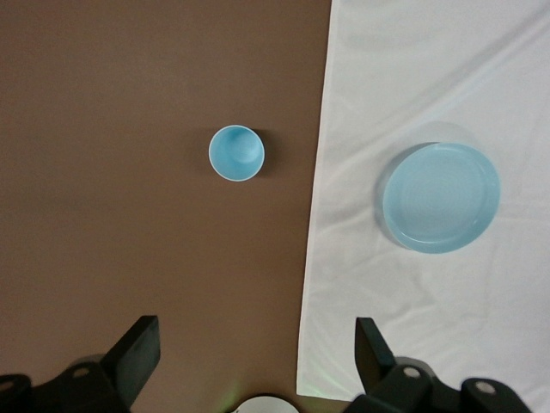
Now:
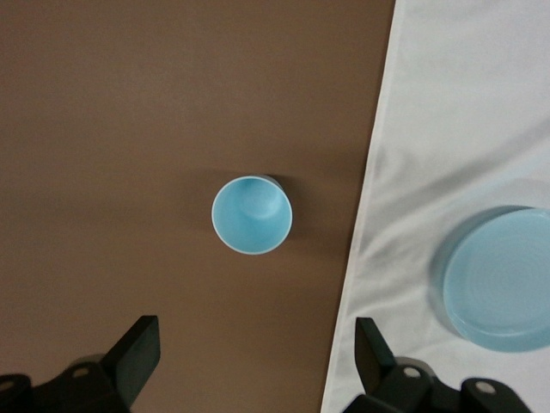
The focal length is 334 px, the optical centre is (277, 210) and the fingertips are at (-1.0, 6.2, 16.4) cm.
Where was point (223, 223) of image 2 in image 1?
[216, 162]
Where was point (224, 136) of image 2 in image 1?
[215, 101]
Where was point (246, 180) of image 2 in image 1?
[232, 128]
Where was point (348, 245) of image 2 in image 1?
[312, 179]
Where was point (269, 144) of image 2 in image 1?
[248, 105]
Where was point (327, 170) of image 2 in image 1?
[292, 122]
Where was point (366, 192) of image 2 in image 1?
[322, 137]
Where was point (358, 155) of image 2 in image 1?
[314, 110]
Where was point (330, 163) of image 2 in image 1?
[293, 117]
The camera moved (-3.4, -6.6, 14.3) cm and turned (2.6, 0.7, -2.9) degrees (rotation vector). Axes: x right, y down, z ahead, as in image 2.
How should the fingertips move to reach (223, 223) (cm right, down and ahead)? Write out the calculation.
In image 1: (216, 162)
Lens distortion: small
Without the rotation = (216, 162) rotated by (-2.6, -0.7, 2.9) degrees = (214, 174)
Shift in y = 174 - 223 = -49 px
Pixels from centre = 174 - 210 = -36 px
Depth = (focal length · move down - pixels from centre · move ahead) / shift = (334 · (-6.6) - (-36) · 14.3) / (-49) = (-2204.4 - (-514.8)) / (-49) = -1689.6 / (-49) = 34.5 cm
Right of the camera = (x - centre x) · depth / focal length = (223 - 277) · 34.5 / 334 = -5.6 cm
Down from the camera = (y - centre y) · depth / focal length = (223 - 210) · 34.5 / 334 = 1.3 cm
From the fingertips = (right, down, depth) - fingertips = (-5.6, 1.3, 34.5) - (-1.0, 6.2, 16.4) = (-4.6, -4.9, 18.1) cm
Would the fingertips close on that exact spot? no
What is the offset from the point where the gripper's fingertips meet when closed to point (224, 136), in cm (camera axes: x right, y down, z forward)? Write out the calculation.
In image 1: (215, 101)
Lens distortion: small
Without the rotation = (215, 101) rotated by (-2.6, -0.7, 2.9) degrees = (217, 114)
Shift in y = 114 - 136 = -22 px
Pixels from centre = 114 - 210 = -96 px
Depth = (focal length · move down - pixels from centre · move ahead) / shift = (334 · (-6.6) - (-96) · 14.3) / (-22) = (-2204.4 - (-1372.8)) / (-22) = -831.6 / (-22) = 37.8 cm
Right of the camera = (x - centre x) · depth / focal length = (224 - 277) · 37.8 / 334 = -6.0 cm
Down from the camera = (y - centre y) · depth / focal length = (136 - 210) · 37.8 / 334 = -8.4 cm
From the fingertips = (right, down, depth) - fingertips = (-6.0, -8.4, 37.8) - (-1.0, 6.2, 16.4) = (-5.0, -14.6, 21.4) cm
Would the fingertips close on that exact spot? no
